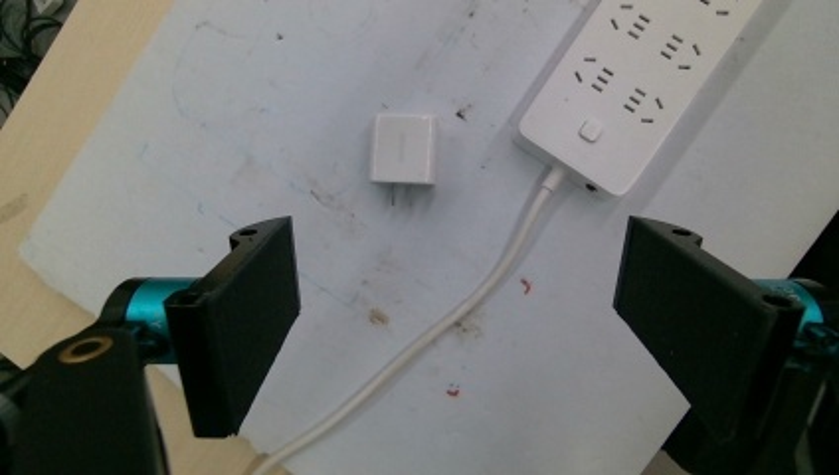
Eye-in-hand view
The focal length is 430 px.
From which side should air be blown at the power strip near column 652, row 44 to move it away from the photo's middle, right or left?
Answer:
left
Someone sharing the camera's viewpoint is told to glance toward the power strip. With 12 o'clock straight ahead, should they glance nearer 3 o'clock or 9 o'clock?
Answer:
3 o'clock
